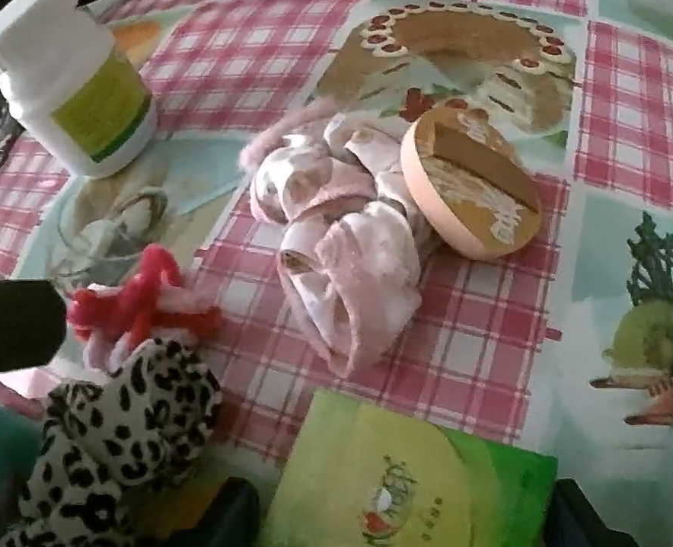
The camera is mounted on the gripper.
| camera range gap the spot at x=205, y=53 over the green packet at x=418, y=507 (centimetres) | 15.6 |
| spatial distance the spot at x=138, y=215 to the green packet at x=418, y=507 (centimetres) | 16.9 |
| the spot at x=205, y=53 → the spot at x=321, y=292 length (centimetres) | 19.6 |
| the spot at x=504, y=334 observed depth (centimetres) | 13.1 |
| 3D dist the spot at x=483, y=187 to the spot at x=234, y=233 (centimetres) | 9.3 |
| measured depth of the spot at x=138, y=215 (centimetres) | 19.7 |
